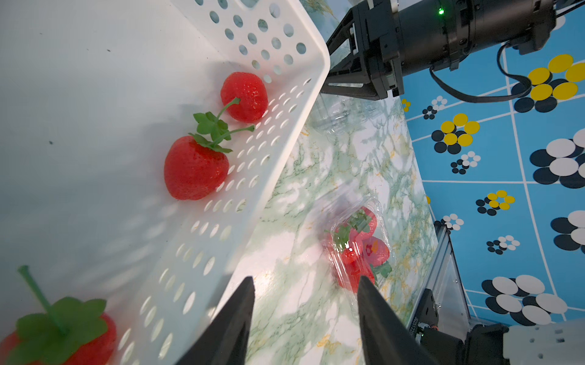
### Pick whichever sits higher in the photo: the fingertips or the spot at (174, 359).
the fingertips

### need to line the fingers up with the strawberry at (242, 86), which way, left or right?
left

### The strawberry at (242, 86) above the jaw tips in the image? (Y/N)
Y

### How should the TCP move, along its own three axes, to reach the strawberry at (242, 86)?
48 millimetres left, 71 millimetres up and 119 millimetres forward

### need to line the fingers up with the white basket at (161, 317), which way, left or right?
left

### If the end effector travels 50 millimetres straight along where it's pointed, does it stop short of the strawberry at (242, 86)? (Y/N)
Y

